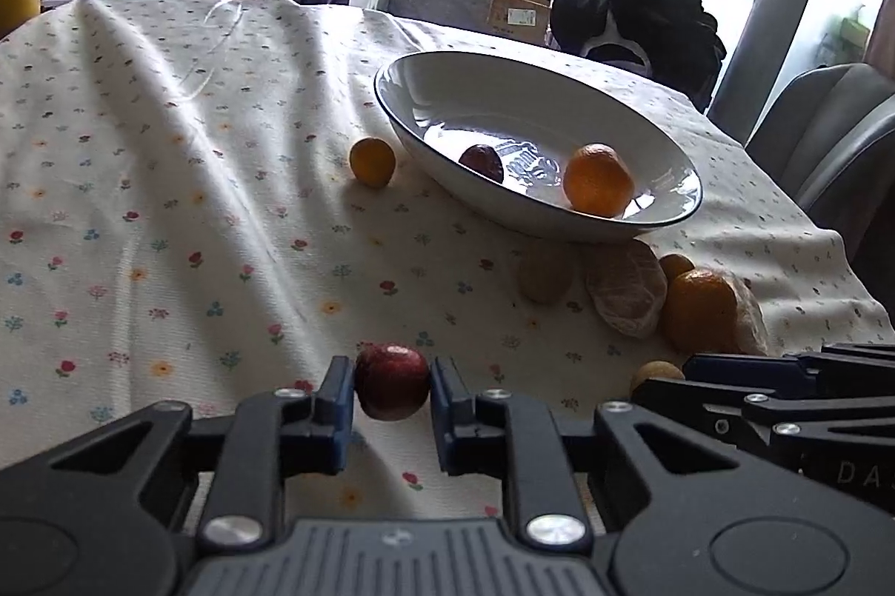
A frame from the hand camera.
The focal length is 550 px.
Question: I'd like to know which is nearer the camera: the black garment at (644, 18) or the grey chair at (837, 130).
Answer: grey chair

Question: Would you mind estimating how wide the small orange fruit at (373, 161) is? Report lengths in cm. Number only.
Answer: 2.6

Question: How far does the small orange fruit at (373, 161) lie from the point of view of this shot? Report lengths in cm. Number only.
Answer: 28.6

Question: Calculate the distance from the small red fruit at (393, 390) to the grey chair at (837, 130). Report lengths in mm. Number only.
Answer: 1285

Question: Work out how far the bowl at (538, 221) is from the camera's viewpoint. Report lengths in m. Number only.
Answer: 0.253

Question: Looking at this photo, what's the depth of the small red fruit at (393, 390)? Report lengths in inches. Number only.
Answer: 5.3

